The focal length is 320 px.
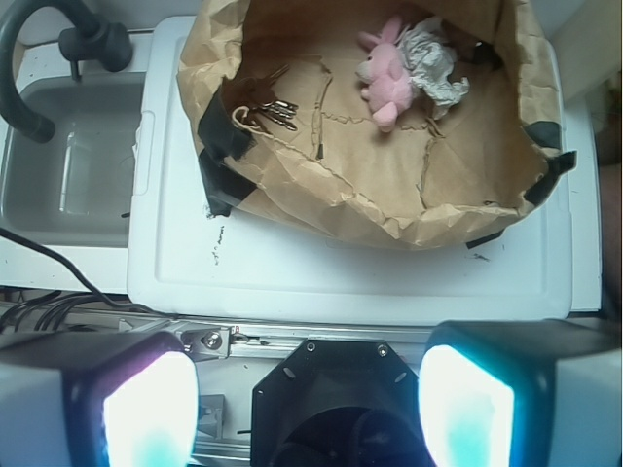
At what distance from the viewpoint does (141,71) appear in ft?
1.02

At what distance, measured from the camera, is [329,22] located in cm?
28.7

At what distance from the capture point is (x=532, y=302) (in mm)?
274

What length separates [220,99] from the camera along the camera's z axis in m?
0.17

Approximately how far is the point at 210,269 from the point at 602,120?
41.3 cm

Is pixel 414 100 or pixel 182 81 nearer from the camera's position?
pixel 182 81

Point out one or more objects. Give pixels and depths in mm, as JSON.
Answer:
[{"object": "white board", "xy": [340, 278], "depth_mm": 282}, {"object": "black hose", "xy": [65, 263], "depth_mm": 292}, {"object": "grey tub", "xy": [68, 155], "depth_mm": 342}, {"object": "silver keys", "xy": [266, 110], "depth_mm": 295}]

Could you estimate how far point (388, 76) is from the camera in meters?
0.27

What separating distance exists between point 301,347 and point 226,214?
133 mm

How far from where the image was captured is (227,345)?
0.28 metres

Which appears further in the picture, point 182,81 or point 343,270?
point 343,270

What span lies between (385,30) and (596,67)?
0.611 feet

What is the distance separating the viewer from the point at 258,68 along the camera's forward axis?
0.985 feet

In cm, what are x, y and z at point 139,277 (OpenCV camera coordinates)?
(-14.1, 3.6, 28.6)

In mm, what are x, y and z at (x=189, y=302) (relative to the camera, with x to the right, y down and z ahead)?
(-95, 57, 283)

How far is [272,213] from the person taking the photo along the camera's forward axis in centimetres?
23.0

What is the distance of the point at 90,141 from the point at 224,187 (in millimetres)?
219
